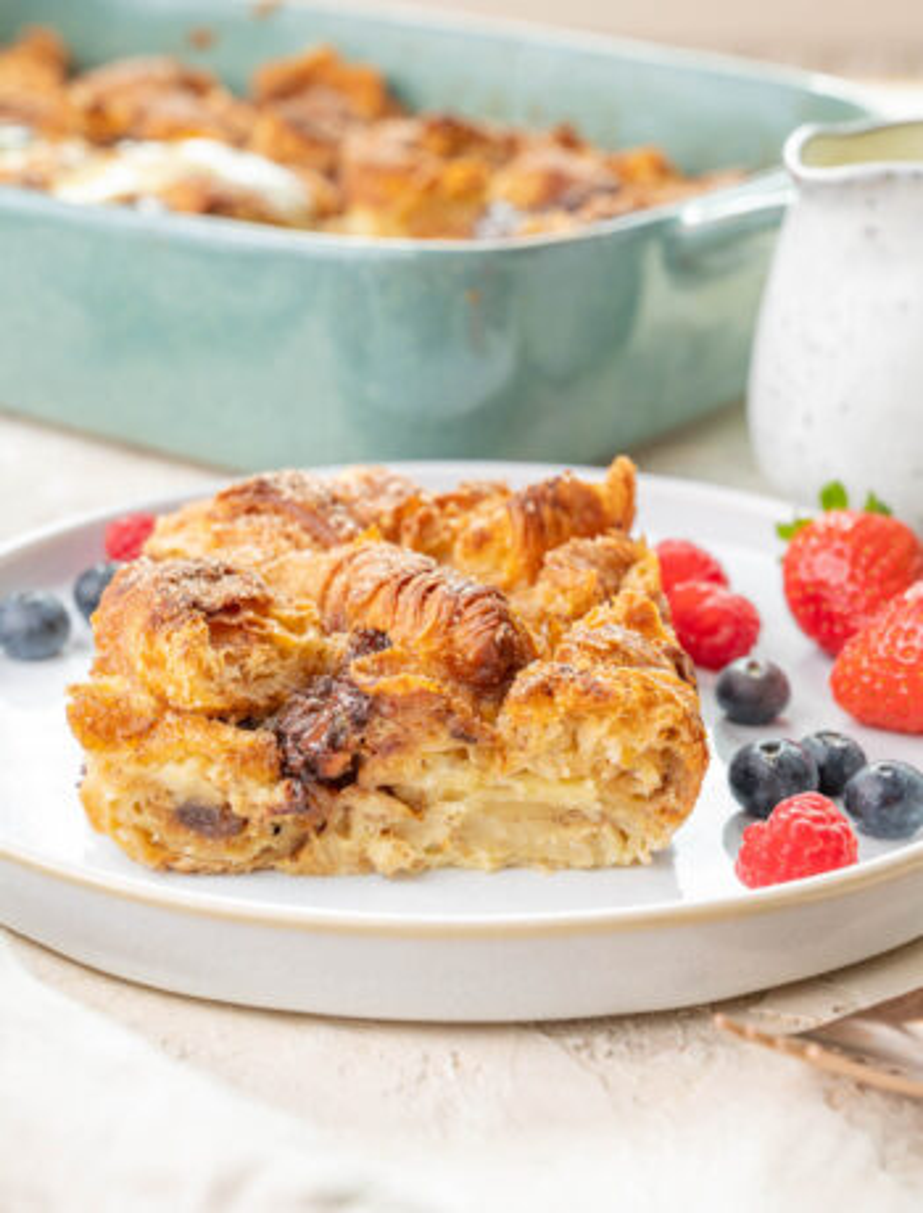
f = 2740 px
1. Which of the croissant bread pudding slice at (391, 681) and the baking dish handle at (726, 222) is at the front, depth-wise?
Looks like the croissant bread pudding slice.
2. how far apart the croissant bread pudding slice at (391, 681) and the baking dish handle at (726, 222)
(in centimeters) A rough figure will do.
Just about 22 centimetres.
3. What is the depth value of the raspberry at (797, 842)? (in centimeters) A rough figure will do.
The depth is 43 centimetres.
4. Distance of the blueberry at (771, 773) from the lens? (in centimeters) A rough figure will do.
46 centimetres or so.
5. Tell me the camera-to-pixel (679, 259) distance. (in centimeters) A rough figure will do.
I'd say 61 centimetres.
